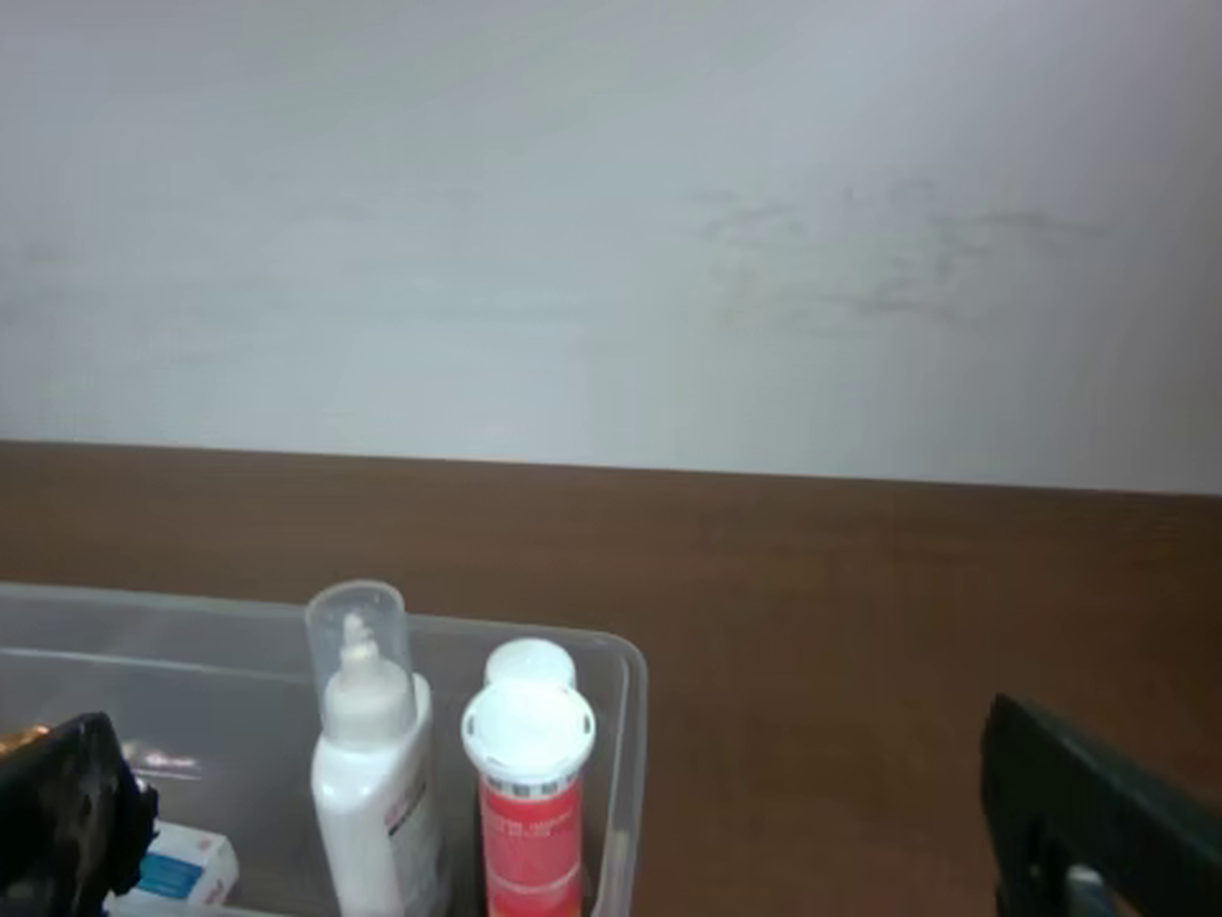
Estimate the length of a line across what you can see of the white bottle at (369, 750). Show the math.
Physical size ~ 3.6 cm
Edge pixels: (314, 755), (428, 745)
Size in the image = sqrt((428 - 314)**2 + (755 - 745)**2) = 114 px
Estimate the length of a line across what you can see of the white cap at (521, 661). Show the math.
Physical size ~ 2.8 cm
Edge pixels: (487, 660), (574, 663)
Size in the image = sqrt((574 - 487)**2 + (663 - 660)**2) = 87 px
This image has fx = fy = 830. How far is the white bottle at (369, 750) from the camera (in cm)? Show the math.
Distance = focal length * physical size / size in the image = 830 * 3.6 / 114 = 26.2 cm
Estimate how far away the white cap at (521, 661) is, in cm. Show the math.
Distance = focal length * physical size / size in the image = 830 * 2.8 / 87 = 26.7 cm
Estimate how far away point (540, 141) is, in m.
0.564
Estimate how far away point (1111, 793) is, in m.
0.070
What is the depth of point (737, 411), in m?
0.621
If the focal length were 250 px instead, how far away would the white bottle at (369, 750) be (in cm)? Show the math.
Distance = focal length * physical size / size in the image = 250 * 3.6 / 114 = 7.9 cm
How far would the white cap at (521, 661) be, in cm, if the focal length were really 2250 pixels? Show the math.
Distance = focal length * physical size / size in the image = 2250 * 2.8 / 87 = 72.4 cm
